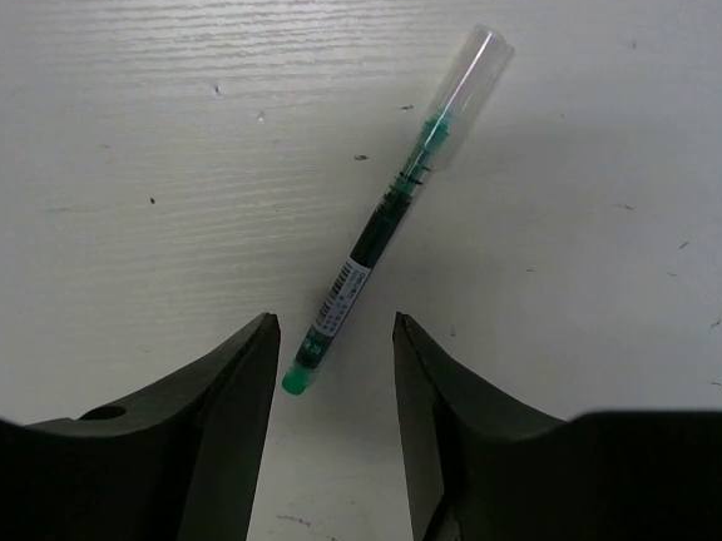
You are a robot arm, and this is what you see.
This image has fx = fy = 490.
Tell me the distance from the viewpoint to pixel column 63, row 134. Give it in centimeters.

Approximately 16.0 centimeters.

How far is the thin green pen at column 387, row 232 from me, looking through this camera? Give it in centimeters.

Approximately 16.8 centimeters.

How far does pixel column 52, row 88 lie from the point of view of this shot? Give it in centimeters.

Approximately 15.6 centimeters.

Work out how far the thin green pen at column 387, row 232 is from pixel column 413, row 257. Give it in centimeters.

Approximately 1.5 centimeters.

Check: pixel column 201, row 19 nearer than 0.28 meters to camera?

Yes.

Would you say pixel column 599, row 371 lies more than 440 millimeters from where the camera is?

No.

